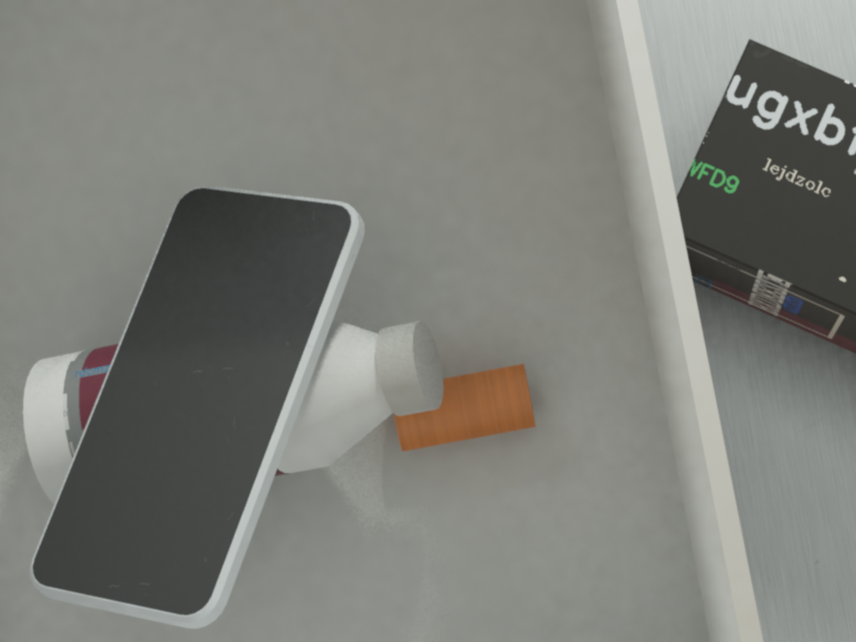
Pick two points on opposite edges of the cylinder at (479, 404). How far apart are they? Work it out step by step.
Actual size ≈ 4.8 cm
Endpoints: (395, 420), (529, 395)
Size in the image = √((529 − 395)² + (420 − 395)²) = 136 px
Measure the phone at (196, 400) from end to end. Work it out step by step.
Actual size ≈ 15.2 cm
Endpoints: (117, 612), (274, 194)
Size in the image = √((274 − 117)² + (612 − 194)²) = 447 px
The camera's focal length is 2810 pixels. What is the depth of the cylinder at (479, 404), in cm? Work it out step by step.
Depth = focal length × actual size ÷ size in the image = 2810 × 4.8 ÷ 136 = 99.2 cm
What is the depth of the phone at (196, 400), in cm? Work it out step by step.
Depth = focal length × actual size ÷ size in the image = 2810 × 15.2 ÷ 447 = 95.6 cm
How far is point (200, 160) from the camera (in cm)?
101.3
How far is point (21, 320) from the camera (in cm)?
101.0
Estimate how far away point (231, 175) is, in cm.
101.2
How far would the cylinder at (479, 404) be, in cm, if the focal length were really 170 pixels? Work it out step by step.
Depth = focal length × actual size ÷ size in the image = 170 × 4.8 ÷ 136 = 6.0 cm
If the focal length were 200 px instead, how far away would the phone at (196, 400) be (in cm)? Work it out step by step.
Depth = focal length × actual size ÷ size in the image = 200 × 15.2 ÷ 447 = 6.8 cm
